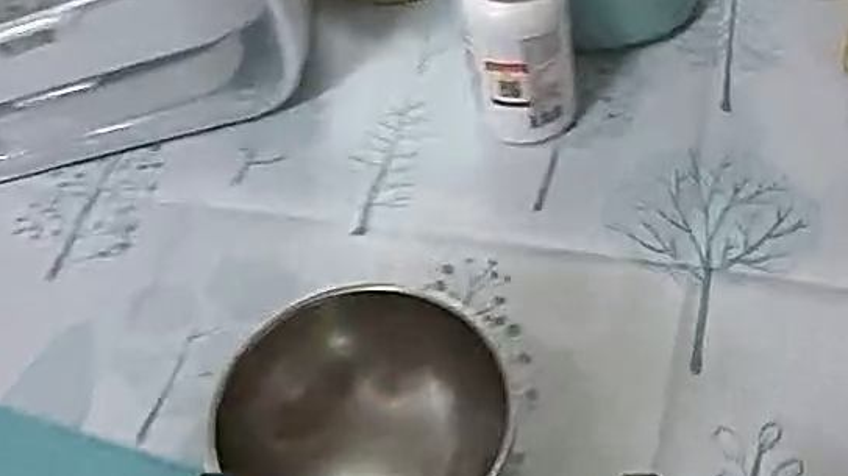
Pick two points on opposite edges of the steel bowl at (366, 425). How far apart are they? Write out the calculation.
Actual size ≈ 10.9 cm
Edge pixels: (213, 454), (510, 398)
Size in the image = √((510 - 213)² + (454 - 398)²) = 302 px
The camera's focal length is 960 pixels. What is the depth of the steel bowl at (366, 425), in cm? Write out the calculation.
Distance from the camera = focal length · actual size / size in the image = 960 · 10.9 / 302 = 34.6 cm
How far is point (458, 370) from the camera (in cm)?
34.5
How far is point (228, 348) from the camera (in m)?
0.427
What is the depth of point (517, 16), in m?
0.416
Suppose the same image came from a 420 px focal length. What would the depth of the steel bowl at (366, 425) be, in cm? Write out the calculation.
Distance from the camera = focal length · actual size / size in the image = 420 · 10.9 / 302 = 15.2 cm
